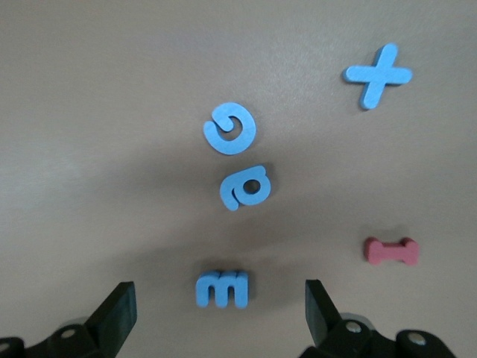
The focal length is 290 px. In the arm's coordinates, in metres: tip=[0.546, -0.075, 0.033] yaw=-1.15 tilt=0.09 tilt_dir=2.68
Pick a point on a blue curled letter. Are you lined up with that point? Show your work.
Blue curled letter: at (227, 110)
Spot straight below the gripper: (227, 256)
Offset right in the picture ≈ 0.002 m
Offset up in the picture ≈ 0.099 m
Picture right, in the arm's axes = (cos(yaw), sin(yaw)) = (cos(-1.15), sin(-1.15)) = (0.408, -0.913)
Picture up, in the arm's axes = (-sin(yaw), cos(yaw)) = (0.913, 0.408)
Move = offset right × picture right + offset up × picture up = 0.002 × (0.408, -0.913) + 0.099 × (0.913, 0.408) = (0.091, 0.039) m
Target = tip + move = (0.546, -0.075) + (0.091, 0.039) = (0.637, -0.036) m
Distance to move = √(0.091² + 0.039²) = 0.099 m
Lined up (within 0.02 m)? 0.099 ≥ 0.02, so no
